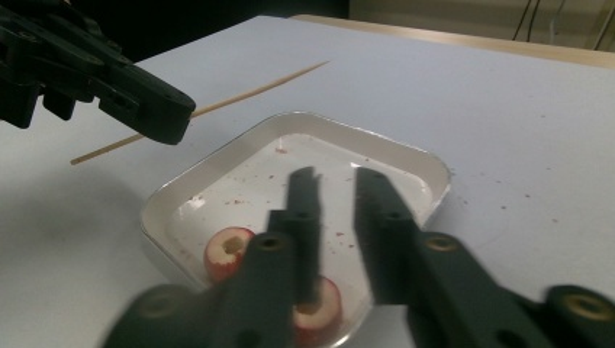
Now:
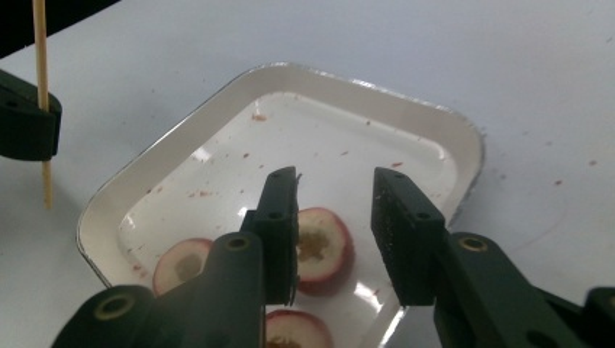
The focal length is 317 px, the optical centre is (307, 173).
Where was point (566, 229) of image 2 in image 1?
[506, 238]
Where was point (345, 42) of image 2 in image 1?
[351, 101]
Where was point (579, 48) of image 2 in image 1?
[523, 119]
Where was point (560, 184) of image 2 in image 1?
[505, 209]
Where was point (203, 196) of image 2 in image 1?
[237, 203]
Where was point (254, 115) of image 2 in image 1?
[277, 148]
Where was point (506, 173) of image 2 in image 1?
[467, 199]
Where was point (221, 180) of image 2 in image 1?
[251, 193]
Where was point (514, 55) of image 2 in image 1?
[477, 120]
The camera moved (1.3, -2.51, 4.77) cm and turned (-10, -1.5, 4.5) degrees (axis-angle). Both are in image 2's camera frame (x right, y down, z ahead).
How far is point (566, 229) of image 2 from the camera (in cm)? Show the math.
In image 1: (506, 238)
Lens distortion: small
Corrected for the turn = (506, 238) rotated by (10, 1.5, -4.5) degrees = (517, 166)
Parallax in y = 166 − 229 = -63 px
Pixels from centre = 166 − 173 = -7 px
Depth = (focal length × move down − pixels from centre × move ahead) ÷ parallax = (317 × (-2.51) − (-7) × 4.77) ÷ (-63) = (-795.67 − (-33.39)) ÷ (-63) = -762.28 ÷ (-63) = 12.1 cm
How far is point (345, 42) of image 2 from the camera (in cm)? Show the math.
In image 1: (351, 101)
Lens distortion: small
Corrected for the turn = (351, 101) rotated by (10, 1.5, -4.5) degrees = (354, 36)
Parallax in x = 354 − 345 = 9 px, too small to triangulate
Depth ≈ 23.5 cm
